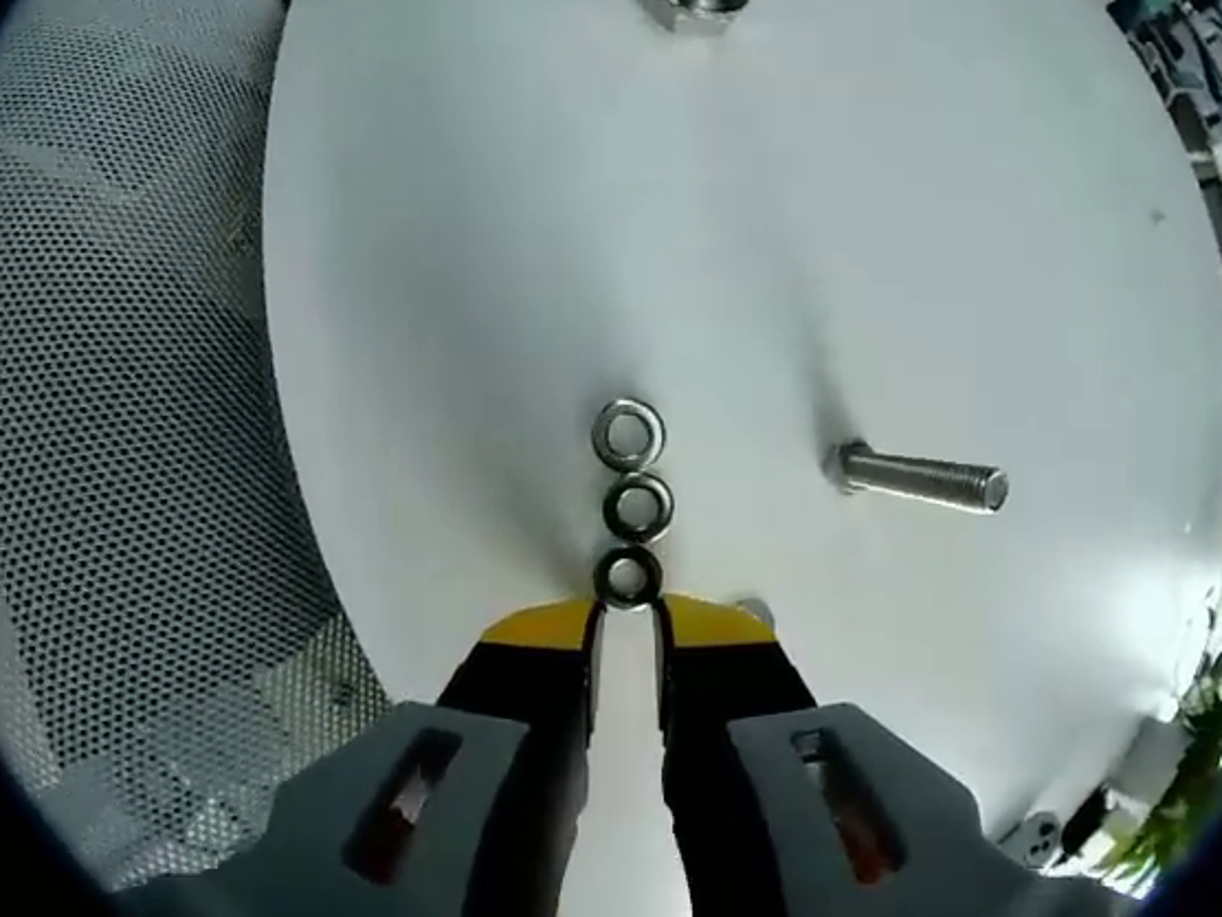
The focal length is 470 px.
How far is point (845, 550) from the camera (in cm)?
12.1
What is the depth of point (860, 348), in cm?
12.3
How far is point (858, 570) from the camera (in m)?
0.12
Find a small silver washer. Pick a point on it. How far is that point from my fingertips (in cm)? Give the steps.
Where the fingertips would meet: at (645, 586), depth ≈ 12.8 cm
Small silver washer: at (620, 410), depth ≈ 11.8 cm
Ahead = object depth - fingertip depth = 11.8 - 12.8 = -1.0 cm
Right of the fingertips ≈ -0.8 cm
Down from the fingertips ≈ -5.2 cm
Straight-line distance = sqrt(ahead^2 + right^2 + down^2) = sqrt((-1.0)^2 + (-0.8)^2 + (-5.2)^2) = 5.4 cm
